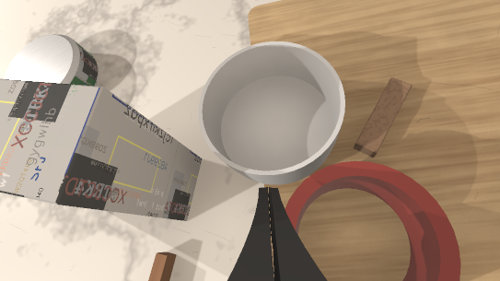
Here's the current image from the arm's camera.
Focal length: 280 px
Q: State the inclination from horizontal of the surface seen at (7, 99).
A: 0 degrees
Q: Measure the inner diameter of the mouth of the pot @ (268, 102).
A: 9.8cm
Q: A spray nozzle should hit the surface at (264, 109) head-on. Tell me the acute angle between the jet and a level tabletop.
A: 90 degrees
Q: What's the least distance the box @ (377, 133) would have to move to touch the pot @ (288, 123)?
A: 1.4cm
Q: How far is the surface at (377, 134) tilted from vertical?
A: 90 degrees
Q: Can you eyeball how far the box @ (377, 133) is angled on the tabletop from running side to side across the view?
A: 57 degrees
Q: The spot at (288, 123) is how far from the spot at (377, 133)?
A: 6.9cm
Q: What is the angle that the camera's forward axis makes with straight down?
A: 22 degrees
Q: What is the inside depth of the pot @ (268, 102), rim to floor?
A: 4.3cm
